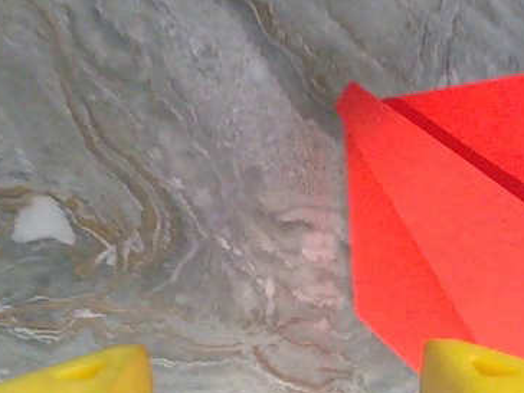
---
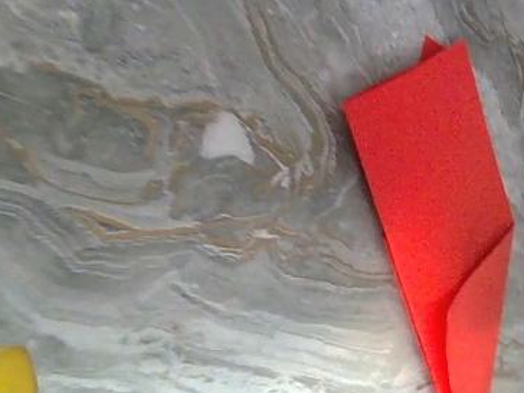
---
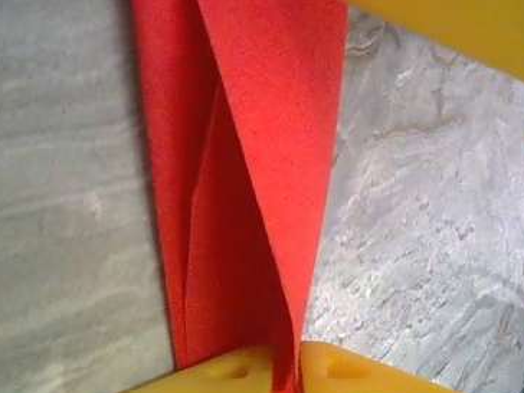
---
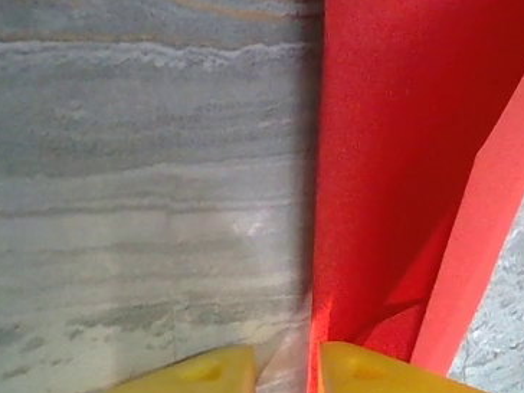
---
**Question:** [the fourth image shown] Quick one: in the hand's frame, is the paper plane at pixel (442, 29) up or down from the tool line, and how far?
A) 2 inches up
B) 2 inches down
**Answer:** A)

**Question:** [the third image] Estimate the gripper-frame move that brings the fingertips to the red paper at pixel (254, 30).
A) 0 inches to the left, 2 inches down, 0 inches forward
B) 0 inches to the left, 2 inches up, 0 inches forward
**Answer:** B)

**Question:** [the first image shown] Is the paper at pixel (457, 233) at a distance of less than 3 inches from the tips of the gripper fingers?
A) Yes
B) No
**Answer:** B)

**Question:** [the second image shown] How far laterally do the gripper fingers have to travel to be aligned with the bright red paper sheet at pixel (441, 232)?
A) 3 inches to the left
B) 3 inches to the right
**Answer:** B)

